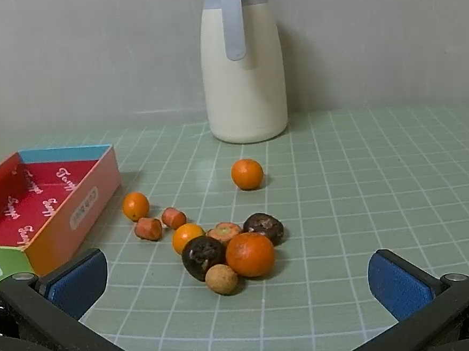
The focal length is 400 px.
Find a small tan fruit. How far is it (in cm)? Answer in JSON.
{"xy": [222, 279], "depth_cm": 31.5}
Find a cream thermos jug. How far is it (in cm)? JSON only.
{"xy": [243, 60], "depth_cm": 56.2}
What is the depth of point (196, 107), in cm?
76.5
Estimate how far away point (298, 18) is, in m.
0.68
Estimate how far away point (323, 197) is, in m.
0.45
